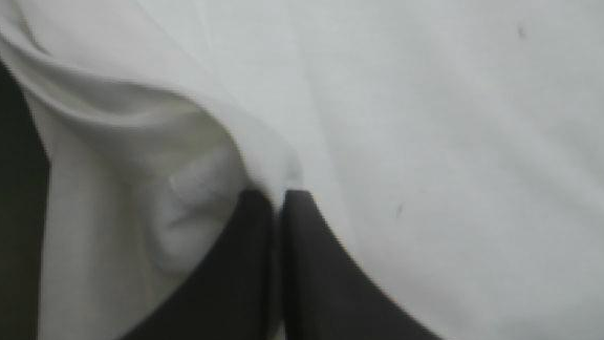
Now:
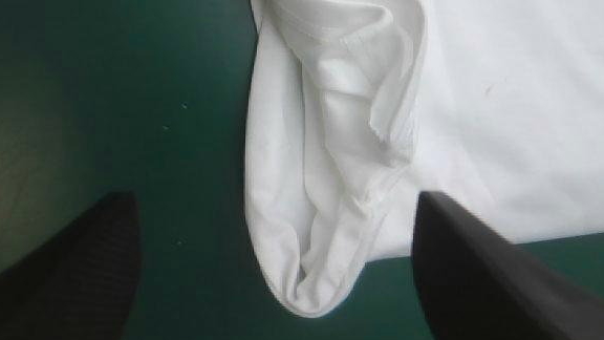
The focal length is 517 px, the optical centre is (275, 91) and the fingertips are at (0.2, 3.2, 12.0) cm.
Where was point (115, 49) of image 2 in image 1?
out of view
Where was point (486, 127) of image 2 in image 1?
[402, 264]
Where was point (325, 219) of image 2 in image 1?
out of view
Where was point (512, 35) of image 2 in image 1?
[424, 123]
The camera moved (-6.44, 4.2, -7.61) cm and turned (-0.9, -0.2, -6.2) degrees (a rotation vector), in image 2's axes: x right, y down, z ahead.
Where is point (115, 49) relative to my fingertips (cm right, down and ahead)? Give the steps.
Same point in image 1: out of view, so can't triangulate
Depth by eye ≈ 23.9 cm
Right of the camera = (x - centre x) * depth / focal length = (115 - 275) * 23.9 / 517 = -7.4 cm
Down from the camera = (y - centre y) * depth / focal length = (49 - 91) * 23.9 / 517 = -1.9 cm
Offset = (right, down, depth) - fingertips = (-7.4, -1.9, 23.9) - (0.2, 3.2, 12.0) = (-7.6, -5.1, 11.9) cm
Is that point where the fingertips would close? no
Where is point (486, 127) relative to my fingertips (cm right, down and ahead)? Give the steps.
Same point in image 1: (402, 264)
Lens distortion: small
Corrected for the turn = (402, 264) rotated by (0.9, 0.2, 6.2) degrees = (384, 268)
Parallax in y = 268 - 127 = 141 px
Pixels from centre = 268 - 91 = 177 px
Depth = (focal length * move down - pixels from centre * move ahead) / parallax = (517 * 4.2 - 177 * (-7.61)) / 141 = (2171.4 - (-1346.97)) / 141 = 3518.37 / 141 = 25.0 cm
Right of the camera = (x - centre x) * depth / focal length = (486 - 275) * 25.0 / 517 = 10.2 cm
Down from the camera = (y - centre y) * depth / focal length = (127 - 91) * 25.0 / 517 = 1.7 cm
Offset = (right, down, depth) - fingertips = (10.2, 1.7, 25.0) - (0.2, 3.2, 12.0) = (10.0, -1.5, 13.0) cm
Is that point where the fingertips would close? no
